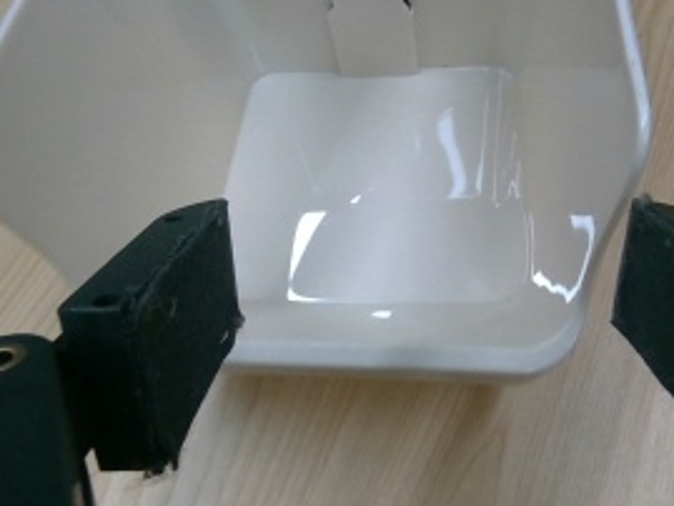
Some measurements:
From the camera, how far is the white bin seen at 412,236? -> I'd say 21.2 centimeters.
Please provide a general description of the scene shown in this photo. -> A glossy white plastic container with an open top rests on a light wooden surface, and bright reflections are visible inside it. The dark jaws of a gripper appear at the left and right edges of the view. No loose objects can be seen inside the visible part of the container.
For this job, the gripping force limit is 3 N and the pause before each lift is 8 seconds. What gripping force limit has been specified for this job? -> The gripping force limit is 3 N.
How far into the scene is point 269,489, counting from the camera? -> It's 18.0 centimeters away.
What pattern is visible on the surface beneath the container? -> A light wood grain.
